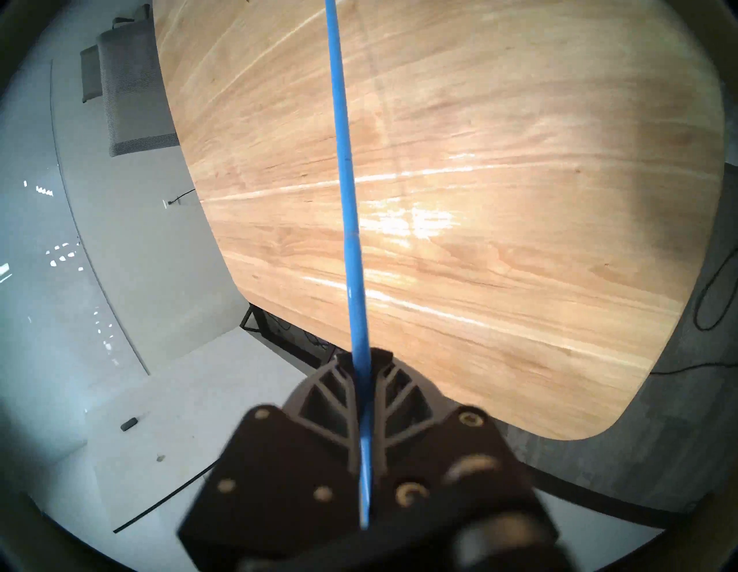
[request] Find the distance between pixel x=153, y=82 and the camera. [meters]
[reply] 0.740
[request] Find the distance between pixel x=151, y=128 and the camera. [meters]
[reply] 0.808
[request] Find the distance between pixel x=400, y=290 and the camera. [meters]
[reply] 0.372
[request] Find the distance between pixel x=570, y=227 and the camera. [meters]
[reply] 0.210
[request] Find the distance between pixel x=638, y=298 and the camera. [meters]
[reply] 0.191
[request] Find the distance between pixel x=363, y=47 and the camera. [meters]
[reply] 0.257
